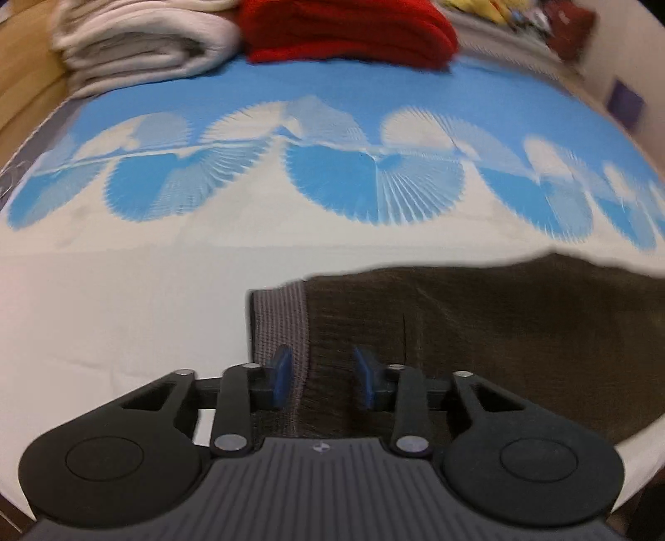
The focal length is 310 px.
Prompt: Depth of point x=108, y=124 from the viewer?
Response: About 50.1 centimeters.

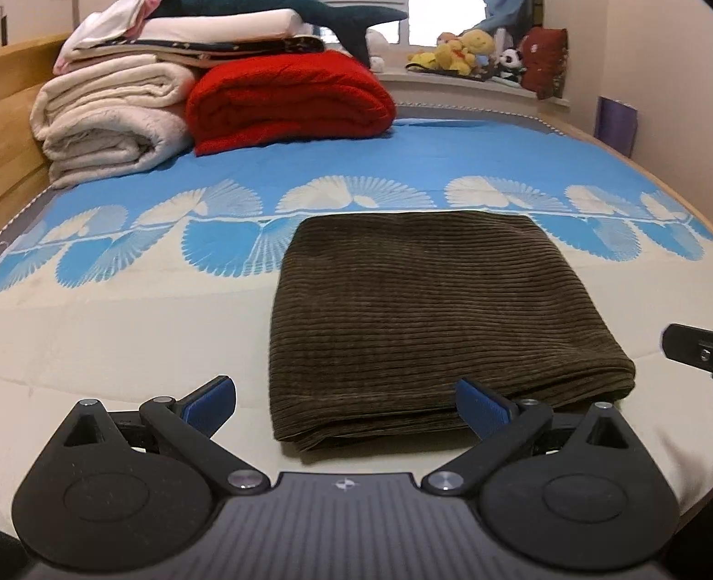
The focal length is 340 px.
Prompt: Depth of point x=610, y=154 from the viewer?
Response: About 89.3 centimeters.

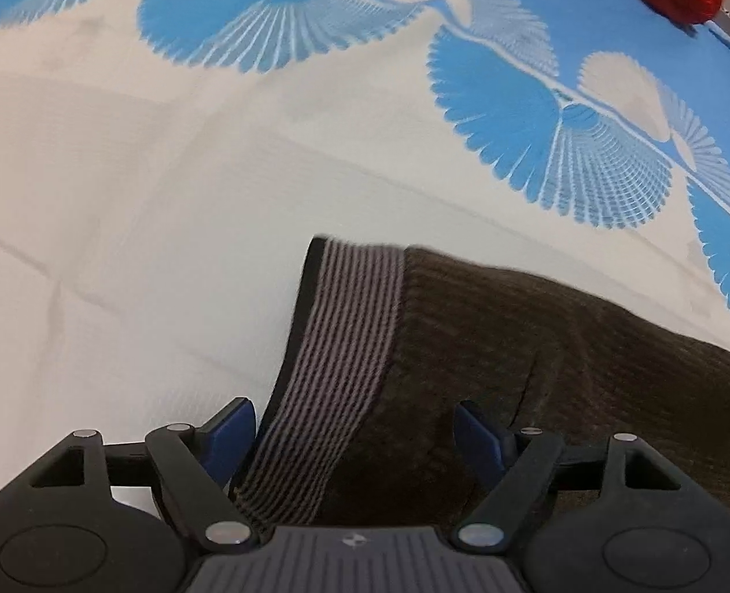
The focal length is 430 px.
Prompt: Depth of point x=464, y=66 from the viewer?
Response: About 33.0 centimeters.

